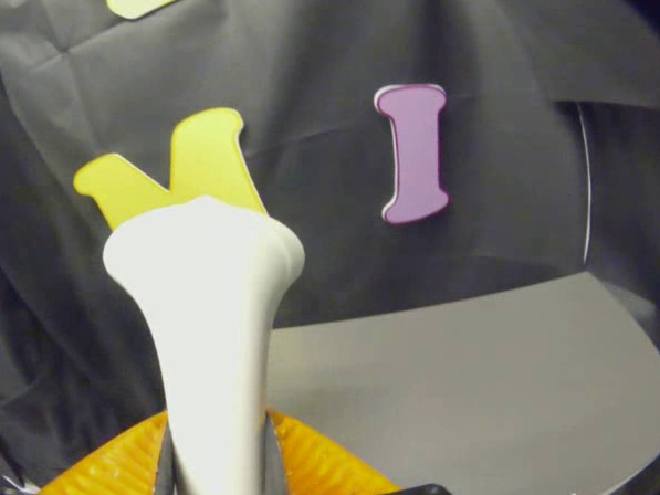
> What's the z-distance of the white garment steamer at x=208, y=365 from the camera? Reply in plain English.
The white garment steamer at x=208, y=365 appears at a camera distance of 4.4 in.
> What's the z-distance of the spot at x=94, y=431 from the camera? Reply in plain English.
The spot at x=94, y=431 appears at a camera distance of 9.5 in.
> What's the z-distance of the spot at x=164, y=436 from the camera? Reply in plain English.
The spot at x=164, y=436 appears at a camera distance of 3.8 in.
